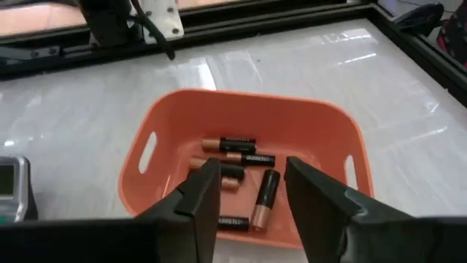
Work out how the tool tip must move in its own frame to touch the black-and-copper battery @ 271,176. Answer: 21 mm right, 48 mm down and 76 mm forward.
